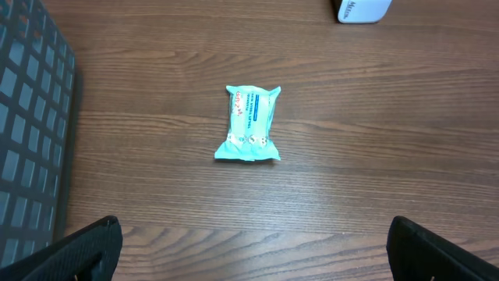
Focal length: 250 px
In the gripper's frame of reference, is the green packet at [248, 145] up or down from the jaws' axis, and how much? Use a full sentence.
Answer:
In gripper coordinates, the vertical correction needed to align with the green packet at [248, 145] is 8.3 cm down.
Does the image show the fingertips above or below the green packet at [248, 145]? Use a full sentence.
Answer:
In the image, the fingertips are below the green packet at [248, 145].
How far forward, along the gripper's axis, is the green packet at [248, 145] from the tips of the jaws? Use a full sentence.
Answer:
Along where the gripper points, the separation between its tips and the green packet is 23.2 cm.
